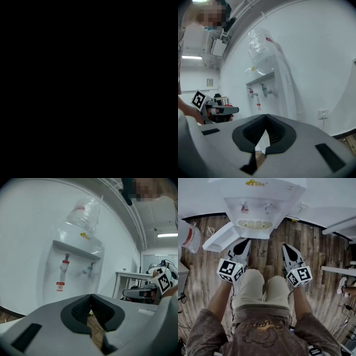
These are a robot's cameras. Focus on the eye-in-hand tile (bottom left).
Looking through the camera, the spot at pixel (70, 280) is about 23.8cm away.
Along the camera's viewing axis, the spot at pixel (104, 234) is 74.1cm out.
distance from the spot at pixel (63, 301) to the spot at pixel (96, 239) is roughly 30.3cm
Measured in 3D, the distance from the spot at pixel (128, 238) to the spot at pixel (70, 280) is 216.3cm.
Relative to the camera, the spot at pixel (96, 239) sits at a depth of 27.1cm.
The segment joining the spot at pixel (104, 234) and the spot at pixel (87, 235) has a length of 67.1cm.
Out of the spot at pixel (63, 301) and the spot at pixel (128, 238), closest to the camera is the spot at pixel (63, 301).
